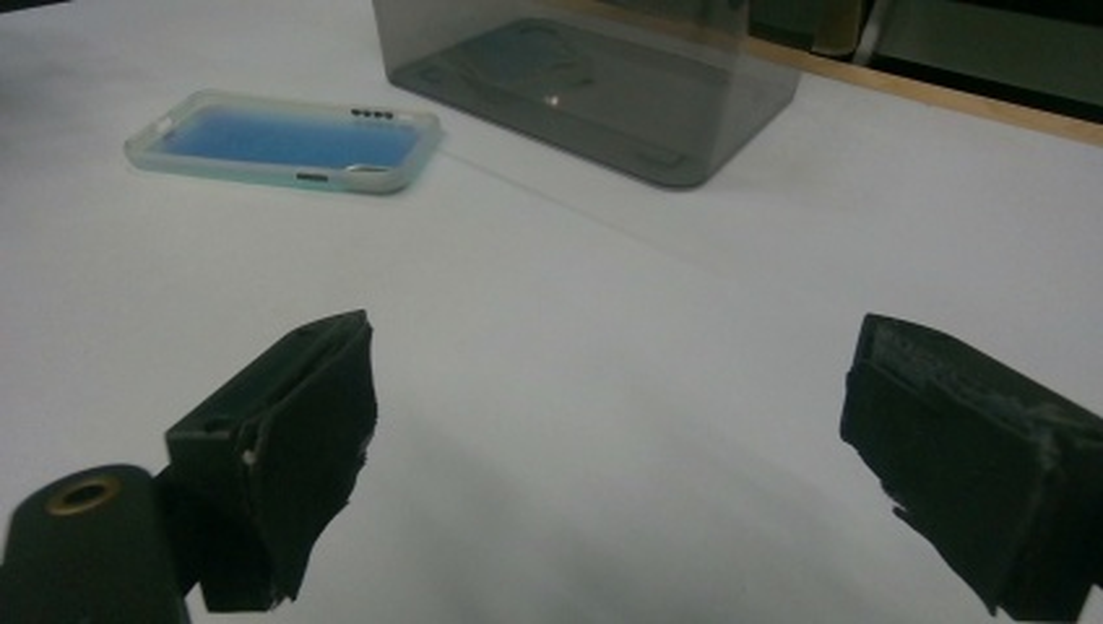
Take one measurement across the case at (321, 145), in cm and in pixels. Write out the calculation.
Actual size ≈ 16.1 cm
Endpoints: (143, 127), (428, 156)
Size in the image = √((428 − 143)² + (156 − 127)²) = 286 px
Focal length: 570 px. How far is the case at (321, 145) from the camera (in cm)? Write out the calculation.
Depth = focal length × actual size ÷ size in the image = 570 × 16.1 ÷ 286 = 32.1 cm
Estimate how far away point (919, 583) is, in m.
0.148
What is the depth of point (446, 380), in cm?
19.2
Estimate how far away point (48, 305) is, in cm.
21.3
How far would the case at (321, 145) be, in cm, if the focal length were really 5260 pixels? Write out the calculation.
Depth = focal length × actual size ÷ size in the image = 5260 × 16.1 ÷ 286 = 296.1 cm
